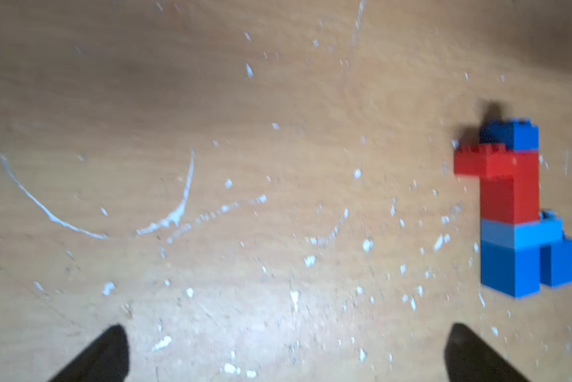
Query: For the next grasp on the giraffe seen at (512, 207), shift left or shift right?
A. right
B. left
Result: A
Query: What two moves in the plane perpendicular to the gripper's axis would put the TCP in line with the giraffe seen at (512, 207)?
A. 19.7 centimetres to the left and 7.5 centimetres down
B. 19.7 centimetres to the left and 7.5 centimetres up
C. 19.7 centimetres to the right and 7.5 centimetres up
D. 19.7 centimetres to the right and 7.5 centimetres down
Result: D
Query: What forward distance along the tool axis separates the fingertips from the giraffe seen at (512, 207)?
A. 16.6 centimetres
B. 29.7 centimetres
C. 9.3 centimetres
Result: A
